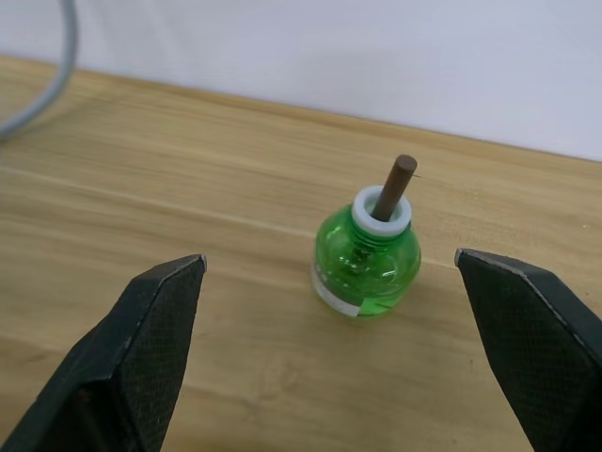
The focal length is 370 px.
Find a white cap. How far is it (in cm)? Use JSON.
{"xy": [364, 202], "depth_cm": 12.2}
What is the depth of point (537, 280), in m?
0.074
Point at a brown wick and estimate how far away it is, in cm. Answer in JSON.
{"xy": [388, 198], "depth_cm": 11.3}
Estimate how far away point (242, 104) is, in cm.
23.4
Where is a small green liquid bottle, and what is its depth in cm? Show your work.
Pixel: (367, 264)
Edge pixels: (320, 228), (415, 276)
Size in the image = √((415 − 320)² + (276 − 228)²) = 106 px
Physical size ≈ 4.0 cm
Depth = focal length × physical size ÷ size in the image = 370 × 4.0 ÷ 106 = 14.0 cm
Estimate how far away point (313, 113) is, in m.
0.236
